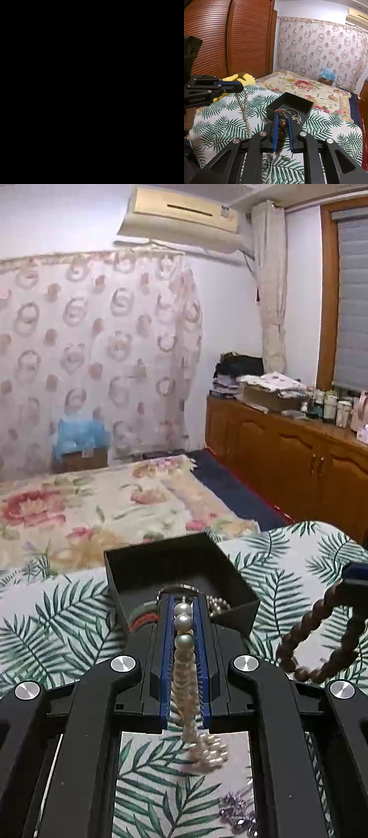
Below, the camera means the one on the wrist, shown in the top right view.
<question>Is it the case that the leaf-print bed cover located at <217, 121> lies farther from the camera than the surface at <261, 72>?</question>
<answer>No</answer>
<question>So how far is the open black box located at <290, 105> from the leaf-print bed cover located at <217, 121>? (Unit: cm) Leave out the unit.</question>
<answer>32.1</answer>
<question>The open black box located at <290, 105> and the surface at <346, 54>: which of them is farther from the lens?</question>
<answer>surface at <346, 54></answer>
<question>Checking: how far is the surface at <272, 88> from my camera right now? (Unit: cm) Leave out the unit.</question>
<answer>105.8</answer>
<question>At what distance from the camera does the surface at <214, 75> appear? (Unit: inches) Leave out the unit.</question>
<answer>29.8</answer>
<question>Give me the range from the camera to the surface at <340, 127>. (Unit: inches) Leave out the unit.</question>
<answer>9.9</answer>
